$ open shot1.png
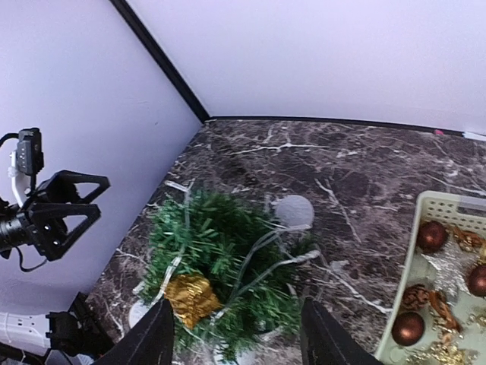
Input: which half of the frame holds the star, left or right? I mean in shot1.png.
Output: right
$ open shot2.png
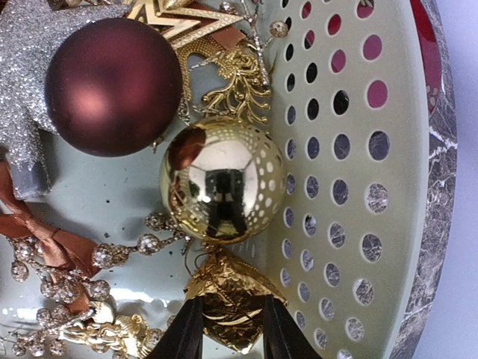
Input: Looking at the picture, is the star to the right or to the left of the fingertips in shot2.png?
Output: left
